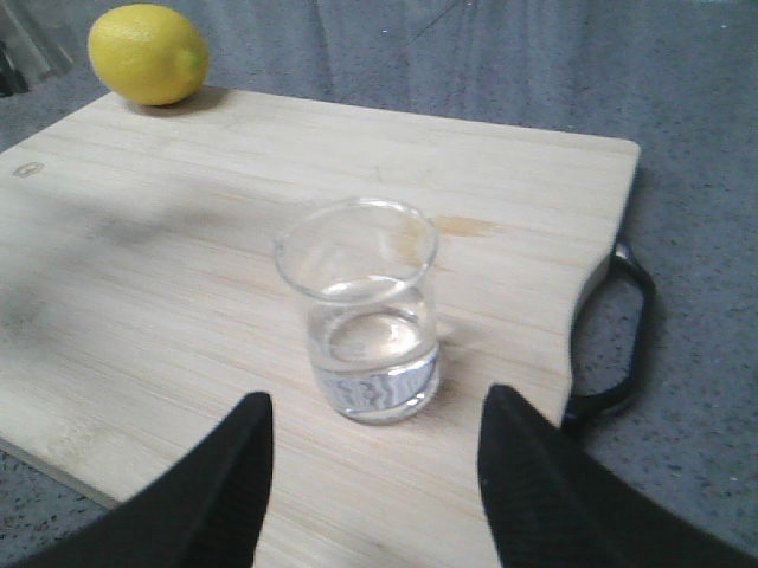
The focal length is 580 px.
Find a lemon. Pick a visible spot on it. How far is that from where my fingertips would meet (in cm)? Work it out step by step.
Where the fingertips would meet: at (386, 428), depth ≈ 11.7 cm
Lemon: at (148, 53), depth ≈ 36.6 cm
Ahead = object depth − fingertip depth = 36.6 − 11.7 = 24.9 cm
Right of the fingertips ≈ -14.8 cm
Down from the fingertips ≈ -16.8 cm
Straight-line distance = √(ahead² + right² + down²) = √(24.9² + (-14.8)² + (-16.8)²) = 33.5 cm
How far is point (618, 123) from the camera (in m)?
0.370
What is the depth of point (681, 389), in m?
0.211
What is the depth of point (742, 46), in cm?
44.5
